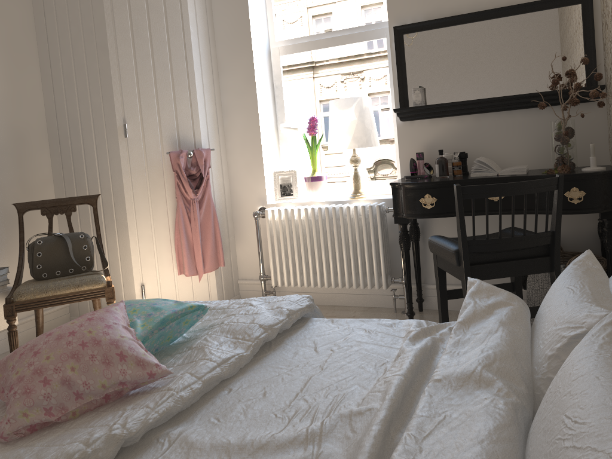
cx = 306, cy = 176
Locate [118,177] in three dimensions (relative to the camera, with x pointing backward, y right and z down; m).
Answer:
(-3.32, -1.18, 0.01)

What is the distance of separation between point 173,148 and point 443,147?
1701 mm

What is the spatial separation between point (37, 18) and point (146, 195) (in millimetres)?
1392

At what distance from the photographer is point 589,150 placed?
2.83 metres

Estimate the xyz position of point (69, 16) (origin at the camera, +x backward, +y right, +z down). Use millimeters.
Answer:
(-3372, -1511, -1023)

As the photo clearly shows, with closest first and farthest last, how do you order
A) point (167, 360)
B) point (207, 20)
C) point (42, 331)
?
point (167, 360), point (42, 331), point (207, 20)

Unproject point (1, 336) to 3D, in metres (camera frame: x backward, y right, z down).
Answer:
(-3.15, -1.82, 0.96)

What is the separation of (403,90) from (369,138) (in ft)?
1.19

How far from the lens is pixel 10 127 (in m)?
3.29

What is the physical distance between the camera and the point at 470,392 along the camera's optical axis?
106 centimetres

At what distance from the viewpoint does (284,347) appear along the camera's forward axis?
155cm

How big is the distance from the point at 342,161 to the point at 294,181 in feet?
1.20

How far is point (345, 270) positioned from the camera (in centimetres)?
328

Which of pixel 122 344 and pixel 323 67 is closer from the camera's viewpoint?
pixel 122 344

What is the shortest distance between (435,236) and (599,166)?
1019mm

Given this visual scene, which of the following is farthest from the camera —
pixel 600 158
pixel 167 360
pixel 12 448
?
pixel 600 158

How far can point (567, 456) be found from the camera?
2.12ft

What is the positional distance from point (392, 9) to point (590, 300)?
2.43 metres

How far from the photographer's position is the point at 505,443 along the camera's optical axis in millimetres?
846

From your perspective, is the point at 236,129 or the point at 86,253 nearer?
the point at 86,253

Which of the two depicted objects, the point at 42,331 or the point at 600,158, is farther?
the point at 42,331

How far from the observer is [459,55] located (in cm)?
305

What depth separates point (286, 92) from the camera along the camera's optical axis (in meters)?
3.80
